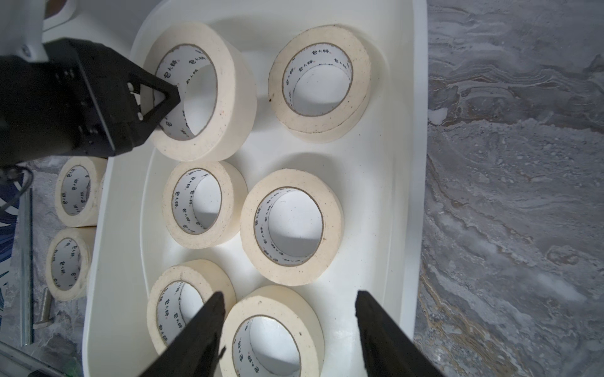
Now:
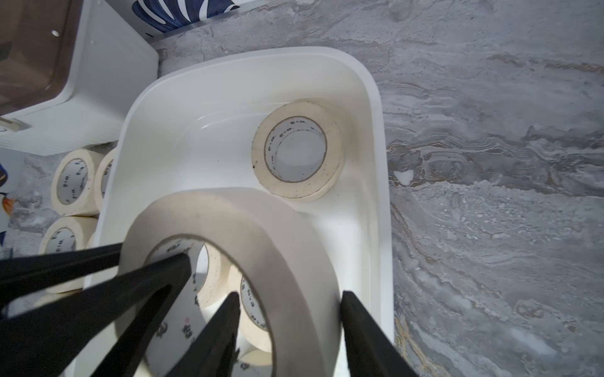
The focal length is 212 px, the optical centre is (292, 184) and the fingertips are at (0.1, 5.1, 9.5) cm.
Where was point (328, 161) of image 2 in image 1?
[354, 93]
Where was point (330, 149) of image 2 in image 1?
[356, 79]
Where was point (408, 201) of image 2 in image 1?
[438, 142]
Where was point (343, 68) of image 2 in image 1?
out of view
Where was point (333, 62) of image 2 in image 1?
out of view
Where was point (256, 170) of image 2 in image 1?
[273, 103]
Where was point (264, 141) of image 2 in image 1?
[282, 72]
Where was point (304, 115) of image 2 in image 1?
[329, 41]
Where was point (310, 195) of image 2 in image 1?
[331, 130]
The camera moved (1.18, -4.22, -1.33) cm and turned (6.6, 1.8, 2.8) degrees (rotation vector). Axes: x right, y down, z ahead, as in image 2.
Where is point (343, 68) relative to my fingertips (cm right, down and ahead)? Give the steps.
Same point in image 1: out of view, so can't triangulate
Estimated depth ≈ 21.9 cm
Right of the camera ≈ 5.3 cm
Down from the camera ≈ -11.2 cm
Offset = (right, down, depth) - fingertips = (5.3, -11.2, 21.9) - (0.1, 5.1, 9.5) = (5.2, -16.3, 12.4) cm
Between the fingers? no
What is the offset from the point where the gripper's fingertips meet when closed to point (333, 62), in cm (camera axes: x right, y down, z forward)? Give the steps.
Same point in image 1: out of view, so can't triangulate
Estimated depth ≈ 22.0 cm
Right of the camera ≈ 4.3 cm
Down from the camera ≈ -11.8 cm
Offset = (right, down, depth) - fingertips = (4.3, -11.8, 22.0) - (0.1, 5.1, 9.5) = (4.2, -16.9, 12.5) cm
Between the fingers? no
